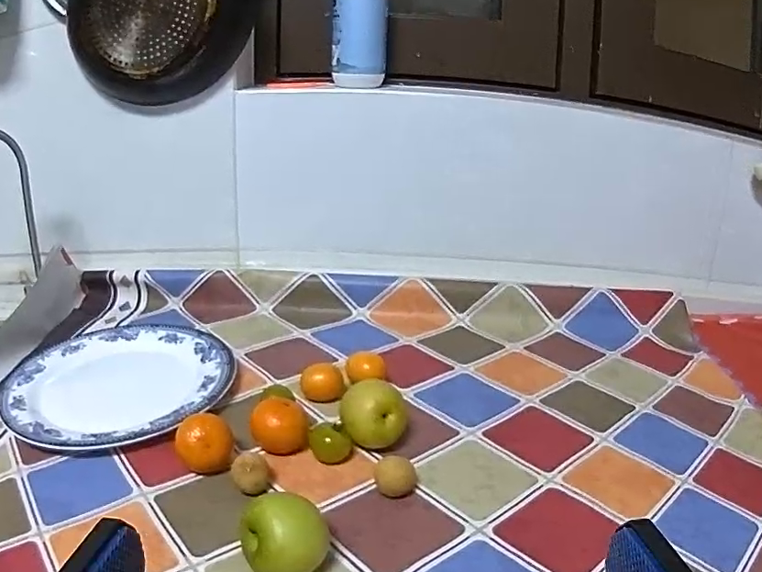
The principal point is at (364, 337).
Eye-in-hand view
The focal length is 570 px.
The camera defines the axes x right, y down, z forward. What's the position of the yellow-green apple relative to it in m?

(-0.002, 0.042, 0.386)

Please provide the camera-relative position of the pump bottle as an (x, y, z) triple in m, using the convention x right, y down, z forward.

(-0.015, -0.355, 0.522)

